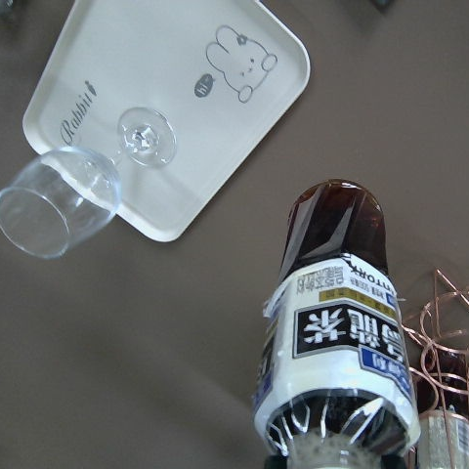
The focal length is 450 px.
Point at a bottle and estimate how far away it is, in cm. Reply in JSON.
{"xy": [334, 401], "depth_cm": 15.3}
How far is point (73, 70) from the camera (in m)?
0.489
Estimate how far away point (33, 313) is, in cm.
71.2
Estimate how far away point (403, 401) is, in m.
0.158
